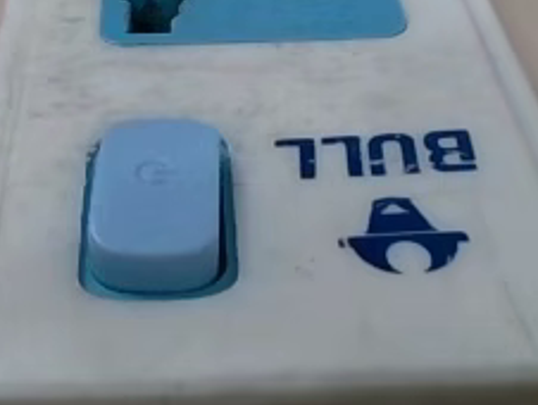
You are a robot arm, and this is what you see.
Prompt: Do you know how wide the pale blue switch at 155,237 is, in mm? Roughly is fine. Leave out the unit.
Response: 11

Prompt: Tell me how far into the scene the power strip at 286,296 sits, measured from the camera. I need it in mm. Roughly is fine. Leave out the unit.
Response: 72

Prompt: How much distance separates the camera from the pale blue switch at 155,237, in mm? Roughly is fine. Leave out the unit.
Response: 72

